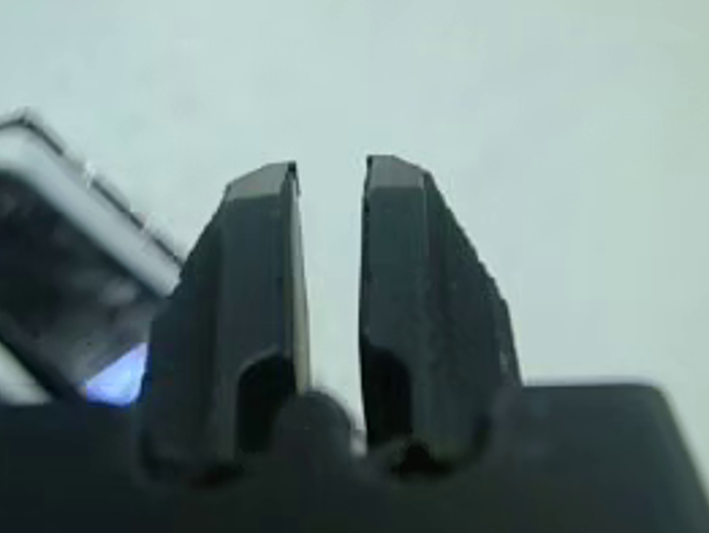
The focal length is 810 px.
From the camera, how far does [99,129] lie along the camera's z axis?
0.204 meters

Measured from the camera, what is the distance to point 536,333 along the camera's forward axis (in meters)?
0.237

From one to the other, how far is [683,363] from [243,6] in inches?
7.35

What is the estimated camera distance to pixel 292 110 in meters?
0.248

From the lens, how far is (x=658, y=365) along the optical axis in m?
0.257

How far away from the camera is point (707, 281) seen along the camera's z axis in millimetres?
303

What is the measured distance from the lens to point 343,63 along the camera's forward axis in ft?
0.909

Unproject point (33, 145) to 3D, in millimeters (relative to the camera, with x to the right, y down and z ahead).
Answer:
(-65, -25, 161)

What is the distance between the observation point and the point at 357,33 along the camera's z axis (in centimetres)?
29.4

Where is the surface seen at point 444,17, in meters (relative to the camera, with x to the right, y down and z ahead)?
(0.038, -0.105, 0.336)

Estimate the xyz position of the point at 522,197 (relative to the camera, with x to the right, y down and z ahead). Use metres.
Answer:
(0.058, -0.024, 0.279)

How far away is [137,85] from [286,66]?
58 mm

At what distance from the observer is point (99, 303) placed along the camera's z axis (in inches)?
5.81

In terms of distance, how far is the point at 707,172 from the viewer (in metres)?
0.364

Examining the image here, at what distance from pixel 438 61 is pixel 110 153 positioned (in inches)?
6.05

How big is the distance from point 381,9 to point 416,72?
36 millimetres
